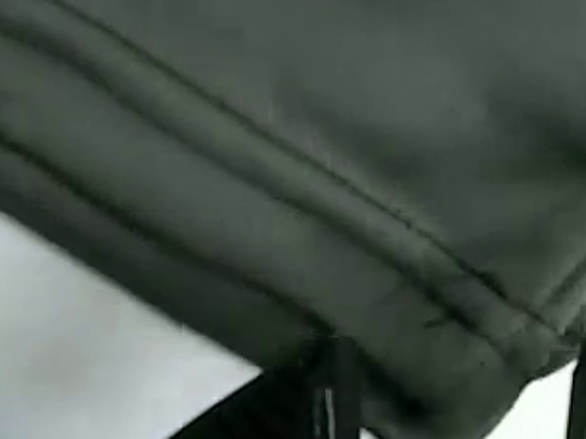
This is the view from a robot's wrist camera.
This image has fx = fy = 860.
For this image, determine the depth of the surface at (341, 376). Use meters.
Roughly 0.122 meters.

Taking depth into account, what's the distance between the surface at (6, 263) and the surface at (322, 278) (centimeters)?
Roughly 4.8 centimeters.

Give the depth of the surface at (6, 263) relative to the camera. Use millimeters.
Roughly 137 millimeters.

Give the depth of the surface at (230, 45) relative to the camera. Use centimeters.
Roughly 11.9 centimeters.

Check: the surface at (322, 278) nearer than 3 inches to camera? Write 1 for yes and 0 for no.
0

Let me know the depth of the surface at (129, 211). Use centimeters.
Roughly 12.7 centimeters.

